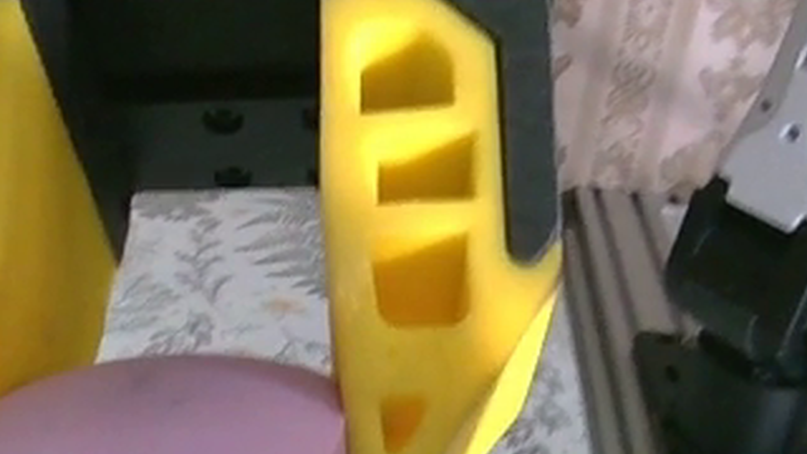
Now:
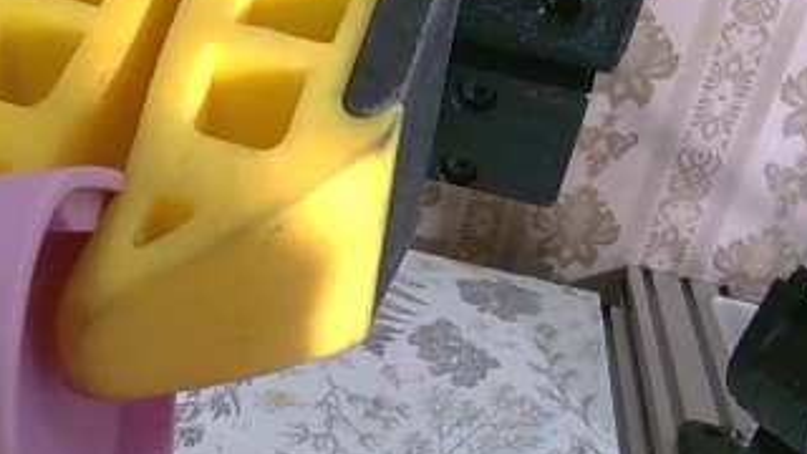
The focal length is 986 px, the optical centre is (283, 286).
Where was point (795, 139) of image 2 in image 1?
[726, 43]
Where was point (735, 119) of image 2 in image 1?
[665, 29]
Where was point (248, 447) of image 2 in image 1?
hidden
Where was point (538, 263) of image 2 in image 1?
hidden
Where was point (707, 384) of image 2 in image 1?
[660, 294]
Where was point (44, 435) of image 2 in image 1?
moved
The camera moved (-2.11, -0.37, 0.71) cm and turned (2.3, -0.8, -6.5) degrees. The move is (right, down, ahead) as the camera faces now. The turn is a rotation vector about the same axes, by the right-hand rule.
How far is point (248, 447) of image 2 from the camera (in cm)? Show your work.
Match in image 1: hidden, so can't triangulate
Estimated depth ≈ 51.5 cm
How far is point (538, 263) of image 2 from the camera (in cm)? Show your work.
Match in image 1: hidden, so can't triangulate
Estimated depth ≈ 78.3 cm
